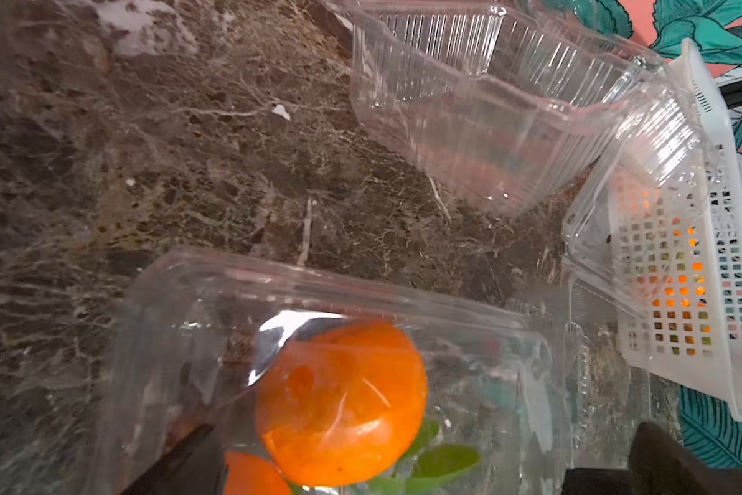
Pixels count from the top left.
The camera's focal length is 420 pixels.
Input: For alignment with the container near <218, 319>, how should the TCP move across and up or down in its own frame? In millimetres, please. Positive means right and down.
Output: -81, 24
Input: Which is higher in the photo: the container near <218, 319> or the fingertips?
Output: the container near <218, 319>
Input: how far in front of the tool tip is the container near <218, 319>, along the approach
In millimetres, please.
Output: 68
